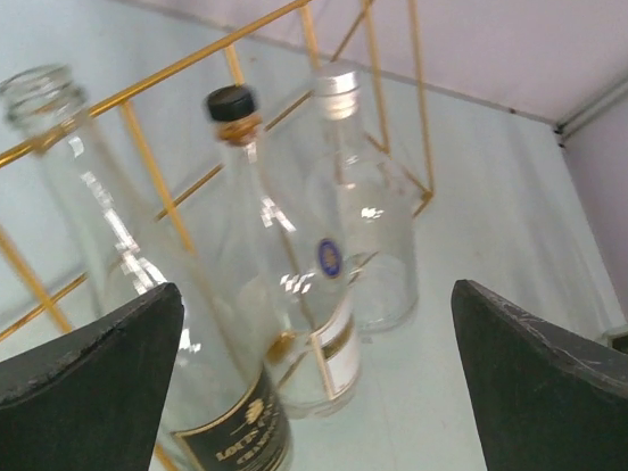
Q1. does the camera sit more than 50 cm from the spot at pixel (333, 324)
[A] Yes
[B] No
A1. [B] No

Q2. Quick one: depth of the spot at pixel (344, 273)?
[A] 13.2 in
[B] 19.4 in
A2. [A] 13.2 in

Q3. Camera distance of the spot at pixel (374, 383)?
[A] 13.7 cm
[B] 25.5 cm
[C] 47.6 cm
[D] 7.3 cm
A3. [C] 47.6 cm

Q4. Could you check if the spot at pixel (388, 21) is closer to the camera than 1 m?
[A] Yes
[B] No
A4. [A] Yes

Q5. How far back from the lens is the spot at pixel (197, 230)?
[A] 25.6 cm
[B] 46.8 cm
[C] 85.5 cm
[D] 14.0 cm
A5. [B] 46.8 cm

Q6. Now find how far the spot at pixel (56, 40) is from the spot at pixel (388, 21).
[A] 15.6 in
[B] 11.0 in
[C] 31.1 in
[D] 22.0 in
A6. [A] 15.6 in

